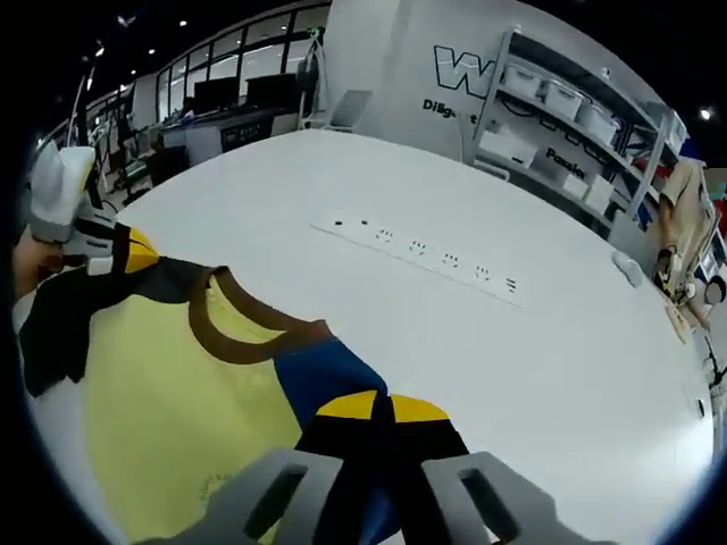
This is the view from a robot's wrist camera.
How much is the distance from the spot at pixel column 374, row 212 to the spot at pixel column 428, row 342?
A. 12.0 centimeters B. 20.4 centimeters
B.
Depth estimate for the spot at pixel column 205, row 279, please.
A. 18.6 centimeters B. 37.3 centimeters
A.
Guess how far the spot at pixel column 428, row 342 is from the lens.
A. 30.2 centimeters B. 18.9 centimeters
B.
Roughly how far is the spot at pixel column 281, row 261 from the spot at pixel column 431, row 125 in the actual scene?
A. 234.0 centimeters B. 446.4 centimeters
A.
